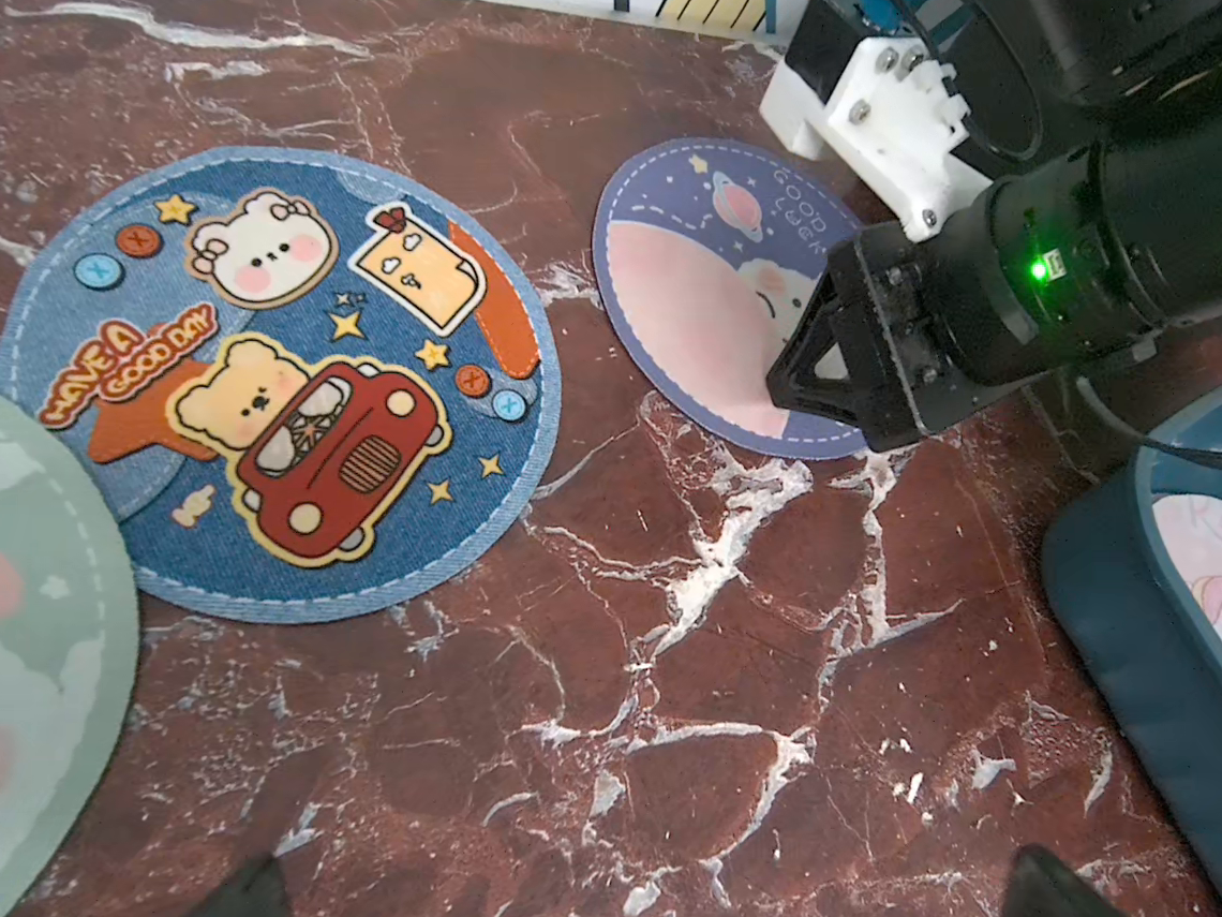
I'm curious how wide the red car is.
=> 4.8 centimeters
Report the longest visible dimension of the red car.
=> 7.5 centimeters
Find the distance between the red car and the camera.
=> 24.8 centimeters
